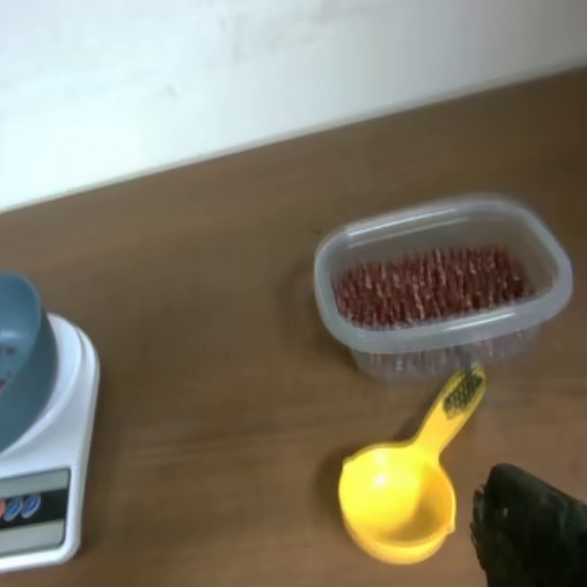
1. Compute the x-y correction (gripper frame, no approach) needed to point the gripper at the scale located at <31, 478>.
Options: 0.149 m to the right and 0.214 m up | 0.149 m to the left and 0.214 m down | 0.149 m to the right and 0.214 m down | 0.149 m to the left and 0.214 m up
0.149 m to the left and 0.214 m down
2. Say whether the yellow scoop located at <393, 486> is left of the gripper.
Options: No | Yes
No
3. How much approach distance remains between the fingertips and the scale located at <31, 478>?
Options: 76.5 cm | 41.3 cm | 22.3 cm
22.3 cm
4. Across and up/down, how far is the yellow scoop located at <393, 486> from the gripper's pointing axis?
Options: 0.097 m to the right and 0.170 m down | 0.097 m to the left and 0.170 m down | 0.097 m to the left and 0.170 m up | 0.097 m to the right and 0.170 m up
0.097 m to the right and 0.170 m down
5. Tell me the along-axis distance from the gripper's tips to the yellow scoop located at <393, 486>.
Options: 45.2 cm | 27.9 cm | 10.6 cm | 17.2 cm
17.2 cm
